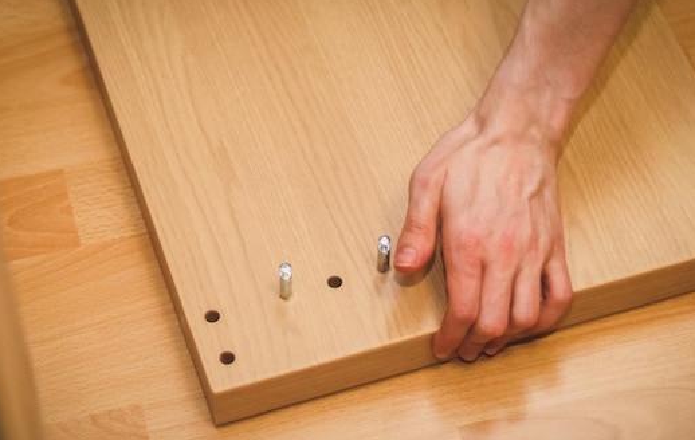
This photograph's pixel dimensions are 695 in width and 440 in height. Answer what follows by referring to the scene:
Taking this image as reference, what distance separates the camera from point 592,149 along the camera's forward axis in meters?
1.00

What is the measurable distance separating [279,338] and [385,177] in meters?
0.16

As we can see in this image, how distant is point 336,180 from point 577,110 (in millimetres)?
218

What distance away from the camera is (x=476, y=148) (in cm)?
93

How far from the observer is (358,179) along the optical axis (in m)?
0.98

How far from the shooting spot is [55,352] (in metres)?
0.94

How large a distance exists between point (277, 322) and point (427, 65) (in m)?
0.28

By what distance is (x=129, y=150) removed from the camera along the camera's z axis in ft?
3.21

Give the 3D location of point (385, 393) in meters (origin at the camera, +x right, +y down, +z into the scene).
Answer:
(0.03, 0.13, 0.93)

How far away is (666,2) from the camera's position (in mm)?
1144

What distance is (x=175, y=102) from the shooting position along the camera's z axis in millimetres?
1003

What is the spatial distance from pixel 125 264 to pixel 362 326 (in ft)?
0.69

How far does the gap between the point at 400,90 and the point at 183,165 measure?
0.20 m

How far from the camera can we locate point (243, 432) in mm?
911

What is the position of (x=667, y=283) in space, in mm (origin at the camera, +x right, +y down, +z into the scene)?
(257, 51, 962)

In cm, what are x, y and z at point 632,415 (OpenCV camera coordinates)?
(22, 15, 92)

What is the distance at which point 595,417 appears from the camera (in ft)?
3.03

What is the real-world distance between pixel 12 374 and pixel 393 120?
0.59 meters
